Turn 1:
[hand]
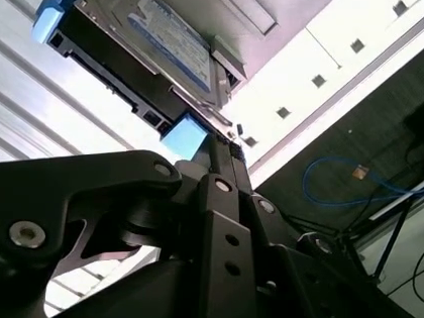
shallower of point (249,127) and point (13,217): Point (13,217)
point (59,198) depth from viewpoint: 8.4 cm
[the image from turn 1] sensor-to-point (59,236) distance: 7.5 cm
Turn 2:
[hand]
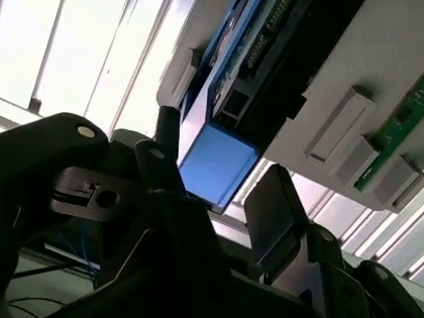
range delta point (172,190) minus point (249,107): -3.0 cm
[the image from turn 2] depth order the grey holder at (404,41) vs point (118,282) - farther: The grey holder at (404,41)
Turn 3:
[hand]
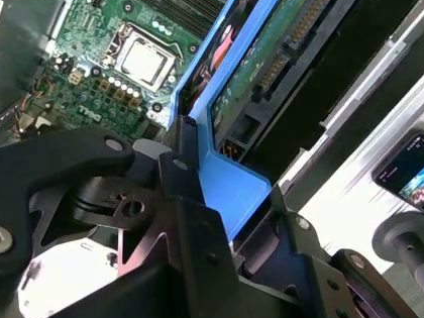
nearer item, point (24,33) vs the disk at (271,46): The disk at (271,46)
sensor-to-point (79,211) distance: 10.2 cm
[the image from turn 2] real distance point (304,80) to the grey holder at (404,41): 17.7 cm
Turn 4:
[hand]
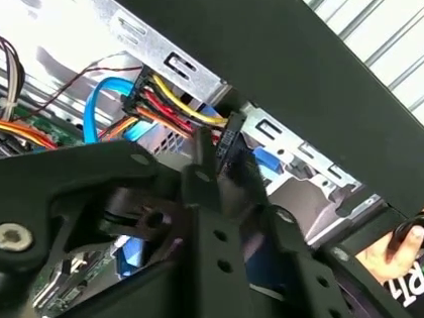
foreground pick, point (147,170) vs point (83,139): Point (147,170)
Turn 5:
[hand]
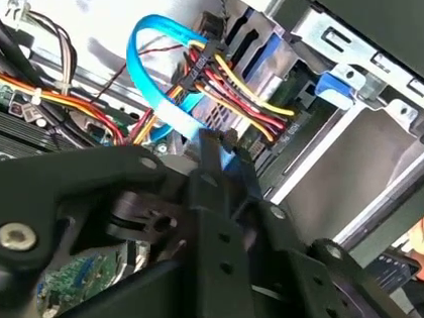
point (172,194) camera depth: 11.6 cm
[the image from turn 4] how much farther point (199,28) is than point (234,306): 5.9 cm
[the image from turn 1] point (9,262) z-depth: 6.6 cm
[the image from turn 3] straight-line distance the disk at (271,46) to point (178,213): 6.7 cm
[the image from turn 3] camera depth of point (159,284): 7.7 cm
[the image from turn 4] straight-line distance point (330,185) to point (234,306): 14.7 cm
